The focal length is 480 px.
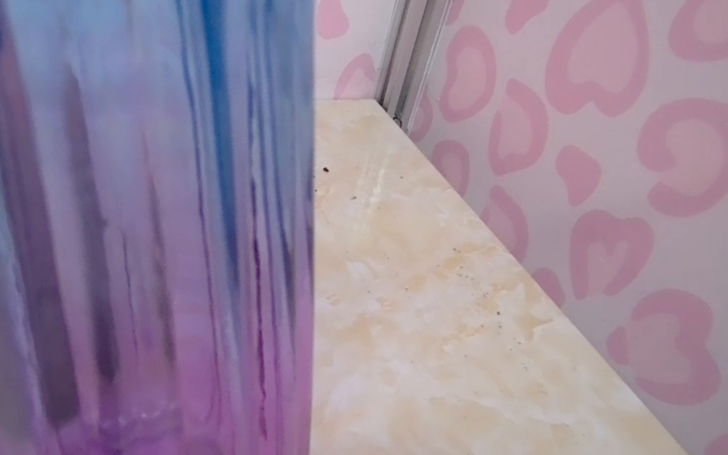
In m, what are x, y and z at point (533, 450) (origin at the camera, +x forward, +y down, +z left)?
(0.225, 0.095, -0.074)

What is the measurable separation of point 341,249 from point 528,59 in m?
0.208

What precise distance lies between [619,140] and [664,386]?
5.69 inches

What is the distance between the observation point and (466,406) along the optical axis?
0.769ft

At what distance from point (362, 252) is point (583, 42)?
0.197 meters

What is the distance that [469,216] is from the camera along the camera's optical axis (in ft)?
1.197

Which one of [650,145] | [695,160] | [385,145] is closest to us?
[695,160]

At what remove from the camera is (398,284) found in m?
0.290

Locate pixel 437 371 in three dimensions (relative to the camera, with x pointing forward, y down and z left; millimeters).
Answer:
(246, 68, -35)

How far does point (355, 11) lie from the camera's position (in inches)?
18.38

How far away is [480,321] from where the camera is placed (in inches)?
11.14

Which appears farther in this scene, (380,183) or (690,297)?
(380,183)

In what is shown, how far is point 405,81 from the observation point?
1.650 ft

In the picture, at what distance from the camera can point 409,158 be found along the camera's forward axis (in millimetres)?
409

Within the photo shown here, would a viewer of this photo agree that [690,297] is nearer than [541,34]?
Yes

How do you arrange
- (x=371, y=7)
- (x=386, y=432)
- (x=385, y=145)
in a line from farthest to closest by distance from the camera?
(x=371, y=7) → (x=385, y=145) → (x=386, y=432)

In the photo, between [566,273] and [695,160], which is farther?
[566,273]

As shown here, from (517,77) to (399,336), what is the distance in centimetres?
24.1

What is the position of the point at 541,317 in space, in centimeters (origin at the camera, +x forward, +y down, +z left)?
(29.9, 5.1, -9.8)

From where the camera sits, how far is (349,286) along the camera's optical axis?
27.8cm

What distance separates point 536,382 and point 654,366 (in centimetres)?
11.5

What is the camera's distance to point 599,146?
0.360 m

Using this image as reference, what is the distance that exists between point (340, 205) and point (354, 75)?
0.202m
